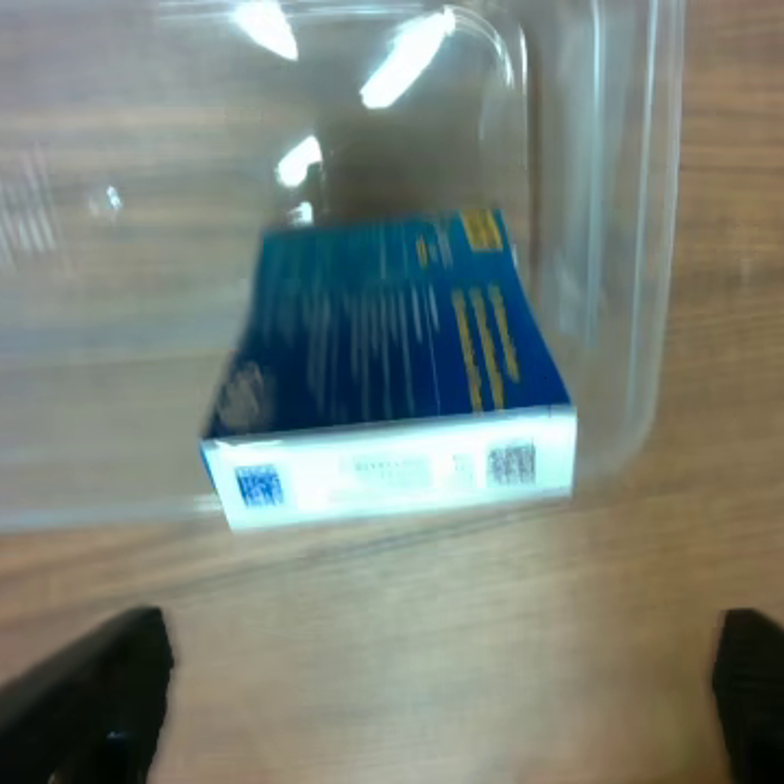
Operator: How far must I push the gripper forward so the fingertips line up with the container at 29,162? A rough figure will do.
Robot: About 17 cm along the axis.
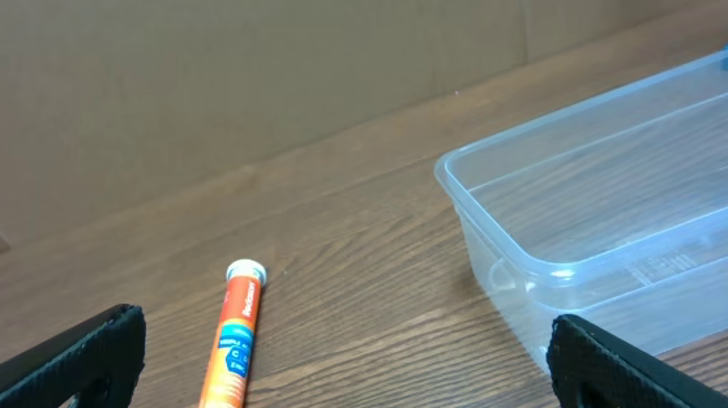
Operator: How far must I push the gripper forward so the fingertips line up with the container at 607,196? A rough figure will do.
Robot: About 23 cm along the axis.
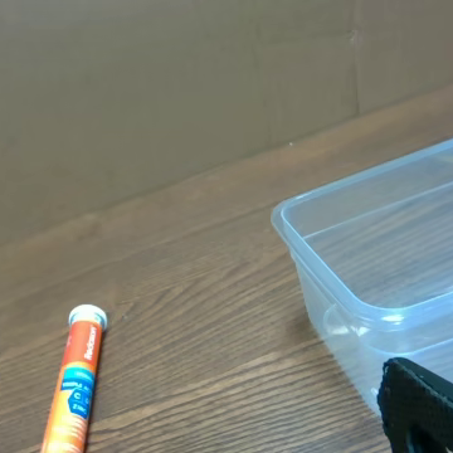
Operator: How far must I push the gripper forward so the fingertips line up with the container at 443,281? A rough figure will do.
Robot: About 19 cm along the axis.
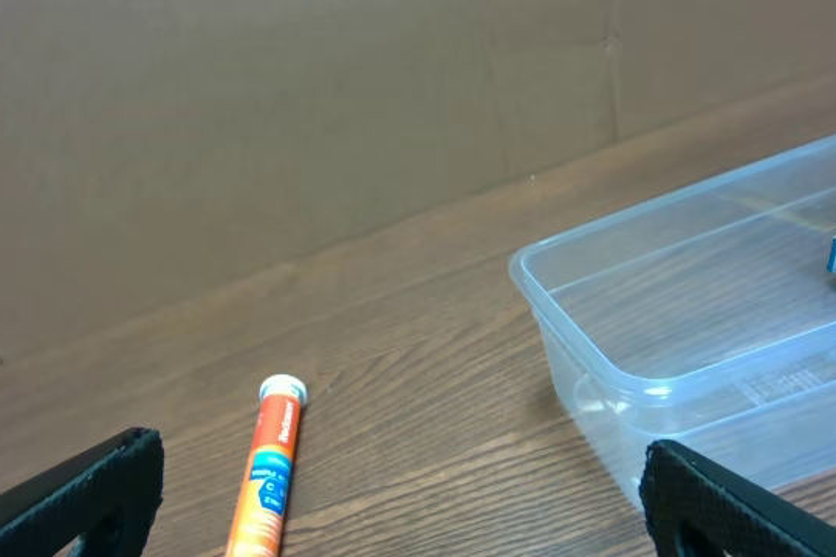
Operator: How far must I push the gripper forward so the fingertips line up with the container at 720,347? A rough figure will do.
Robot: About 19 cm along the axis.
